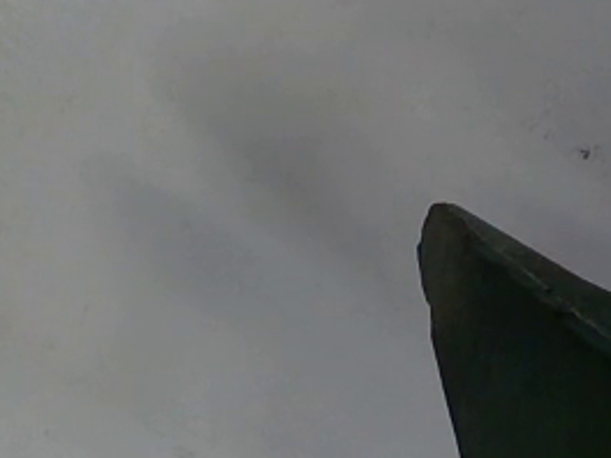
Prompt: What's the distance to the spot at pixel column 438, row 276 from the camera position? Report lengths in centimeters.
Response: It's about 14.5 cm away.

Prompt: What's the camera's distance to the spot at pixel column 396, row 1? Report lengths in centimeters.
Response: Looks like 19.2 cm.

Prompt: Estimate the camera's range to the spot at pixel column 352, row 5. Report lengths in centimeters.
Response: The spot at pixel column 352, row 5 sits about 19.4 cm away.

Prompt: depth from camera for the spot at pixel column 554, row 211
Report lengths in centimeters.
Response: 21.0 cm.

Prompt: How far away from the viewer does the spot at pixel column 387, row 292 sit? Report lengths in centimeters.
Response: Somewhere near 22.3 cm.

